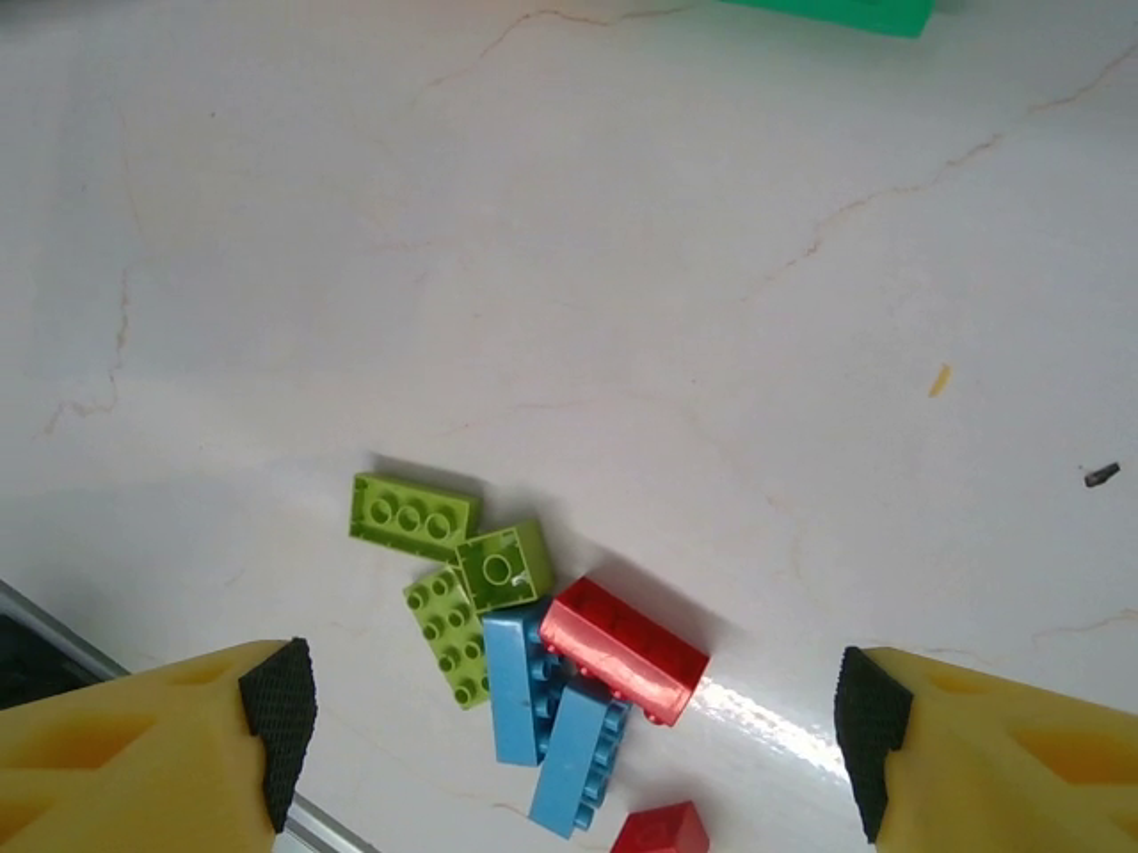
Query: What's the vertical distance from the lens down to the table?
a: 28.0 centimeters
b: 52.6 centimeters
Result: a
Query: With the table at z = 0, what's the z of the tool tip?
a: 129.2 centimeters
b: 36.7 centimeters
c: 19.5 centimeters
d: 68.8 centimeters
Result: c
